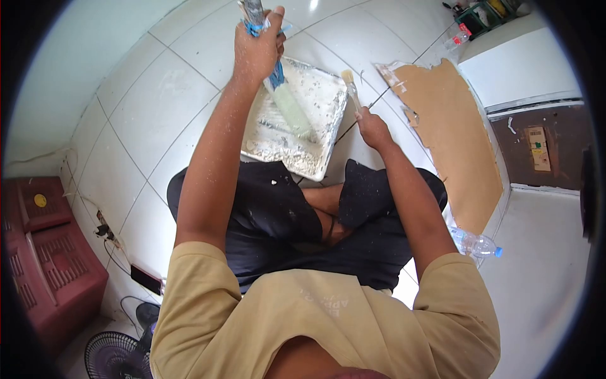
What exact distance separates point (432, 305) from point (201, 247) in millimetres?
343

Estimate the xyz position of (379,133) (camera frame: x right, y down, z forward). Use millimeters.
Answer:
(216, -164, 480)

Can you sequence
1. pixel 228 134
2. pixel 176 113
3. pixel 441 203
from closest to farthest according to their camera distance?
1. pixel 228 134
2. pixel 441 203
3. pixel 176 113

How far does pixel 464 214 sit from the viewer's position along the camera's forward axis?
70.3cm

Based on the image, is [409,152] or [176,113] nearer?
[176,113]

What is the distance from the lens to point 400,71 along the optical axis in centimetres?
60.6

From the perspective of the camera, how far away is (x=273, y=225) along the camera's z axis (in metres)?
0.41

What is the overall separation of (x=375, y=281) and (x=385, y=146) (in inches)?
13.65

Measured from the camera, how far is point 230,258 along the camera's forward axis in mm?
372

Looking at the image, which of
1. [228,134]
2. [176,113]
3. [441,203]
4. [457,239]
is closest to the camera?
[228,134]

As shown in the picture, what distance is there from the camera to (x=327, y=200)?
0.52m

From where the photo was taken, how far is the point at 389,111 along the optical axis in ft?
2.01

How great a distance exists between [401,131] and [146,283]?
1147 mm

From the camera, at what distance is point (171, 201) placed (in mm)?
339

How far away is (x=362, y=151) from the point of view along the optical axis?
24.35 inches

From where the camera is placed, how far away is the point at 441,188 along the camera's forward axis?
428 millimetres

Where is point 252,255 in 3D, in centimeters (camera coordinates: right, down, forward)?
(-10.0, 13.1, 38.9)

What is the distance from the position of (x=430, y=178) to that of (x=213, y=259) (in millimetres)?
540

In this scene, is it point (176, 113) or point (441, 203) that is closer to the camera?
point (441, 203)

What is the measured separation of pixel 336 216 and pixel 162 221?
1.814 feet

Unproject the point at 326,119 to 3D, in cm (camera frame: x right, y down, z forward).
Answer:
(8.2, -23.0, 56.6)

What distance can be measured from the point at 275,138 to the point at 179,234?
1.294 feet

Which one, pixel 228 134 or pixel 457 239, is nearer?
pixel 228 134
